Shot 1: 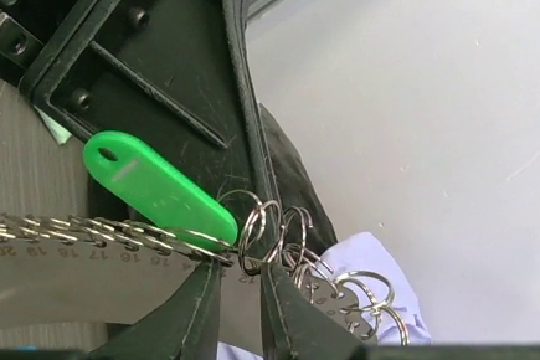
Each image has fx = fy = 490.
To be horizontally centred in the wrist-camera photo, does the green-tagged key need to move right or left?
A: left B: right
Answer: B
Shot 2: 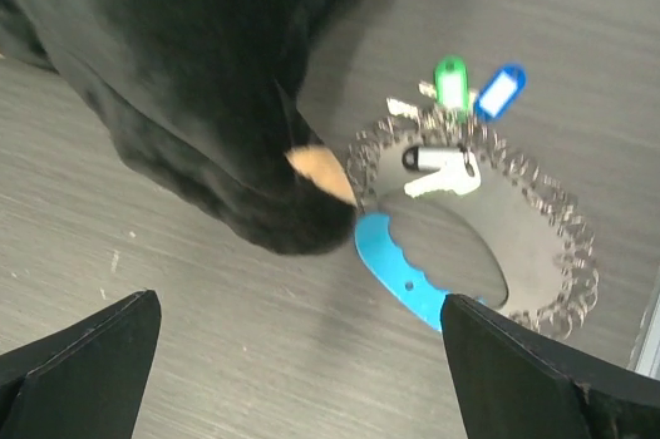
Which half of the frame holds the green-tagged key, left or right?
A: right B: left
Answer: A
